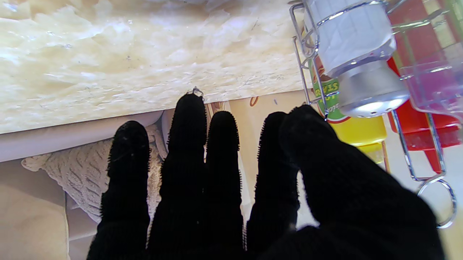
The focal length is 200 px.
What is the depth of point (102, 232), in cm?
8.2
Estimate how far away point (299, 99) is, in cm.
47.4
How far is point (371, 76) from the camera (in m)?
0.118
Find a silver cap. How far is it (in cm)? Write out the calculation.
Position in the image: (373, 91)
Opposite edges: (360, 65), (380, 115)
Apparent span = √((380 − 360)² + (115 − 65)²) = 54 px
Physical span ≈ 3.4 cm
Distance = focal length × physical span / apparent span = 200 × 3.4 / 54 = 12.6 cm
